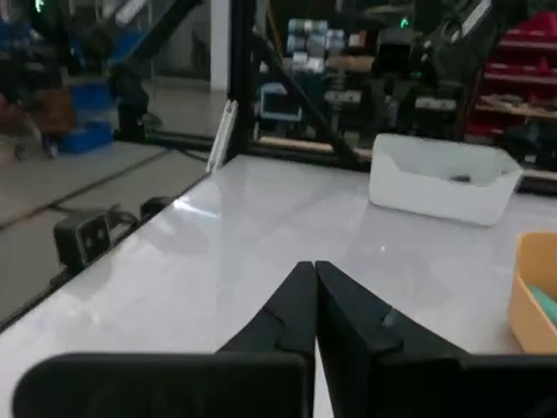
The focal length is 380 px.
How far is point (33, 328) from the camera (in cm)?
28.4
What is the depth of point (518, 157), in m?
2.57
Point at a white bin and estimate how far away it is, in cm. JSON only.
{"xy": [450, 187], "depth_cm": 50.9}
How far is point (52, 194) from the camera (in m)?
2.58
